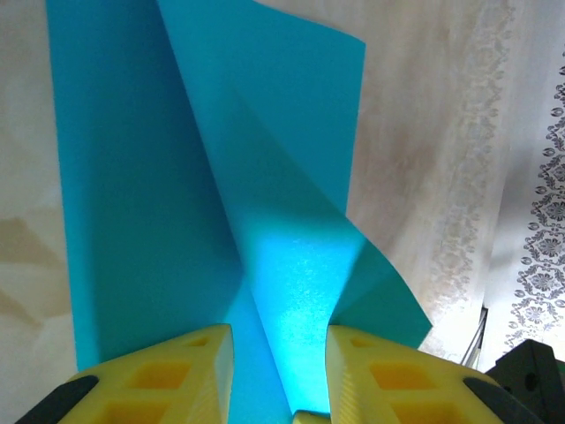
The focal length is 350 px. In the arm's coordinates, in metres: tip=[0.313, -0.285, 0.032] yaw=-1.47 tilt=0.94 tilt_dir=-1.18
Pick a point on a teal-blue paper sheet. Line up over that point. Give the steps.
Teal-blue paper sheet: pixel (207, 112)
Where the gripper would land: (262, 334)
Error right in the picture ≈ -0.011 m
Error up in the picture ≈ 0.059 m
Picture right, in the arm's axes = (cos(yaw), sin(yaw)) = (cos(-1.47), sin(-1.47)) = (0.101, -0.995)
Picture up, in the arm's axes = (-sin(yaw), cos(yaw)) = (0.995, 0.101)
Move = error right × picture right + error up × picture up = -0.011 × (0.101, -0.995) + 0.059 × (0.995, 0.101) = (0.058, 0.017) m
New position = tip + move = (0.313, -0.285) + (0.058, 0.017) = (0.371, -0.268) m
Length of the move = √(0.058² + 0.017²) = 0.060 m
Lined up to begin with (within 0.02 m)? 0.060 ≥ 0.02, so no
